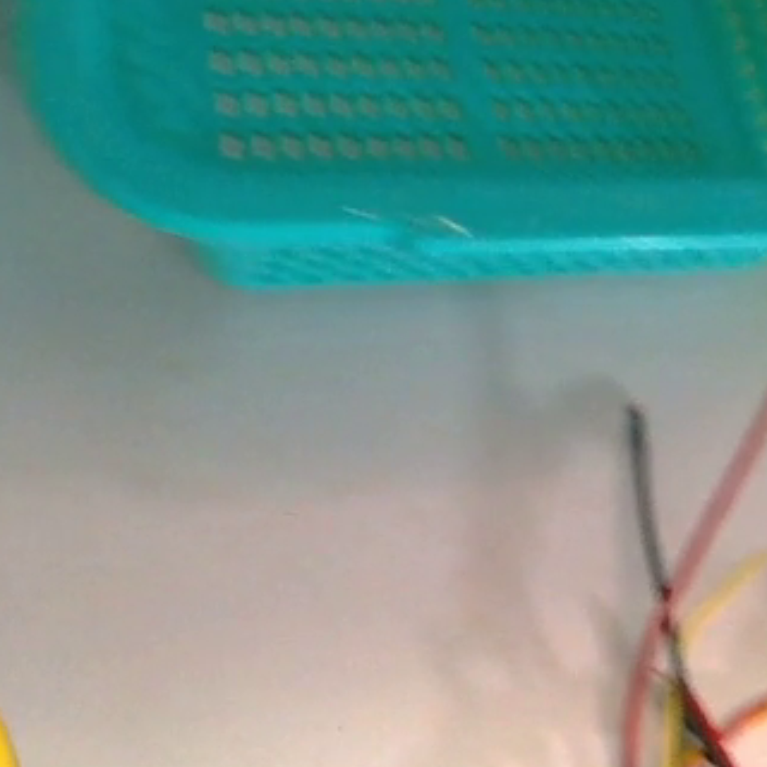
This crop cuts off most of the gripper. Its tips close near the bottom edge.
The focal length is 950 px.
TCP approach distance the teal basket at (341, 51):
251 mm.
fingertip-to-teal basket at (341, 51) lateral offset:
Left: 44 mm.
